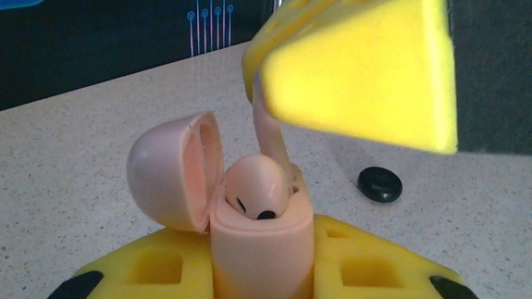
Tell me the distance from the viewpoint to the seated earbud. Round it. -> 7 centimetres.
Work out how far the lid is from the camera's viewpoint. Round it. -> 6 centimetres.
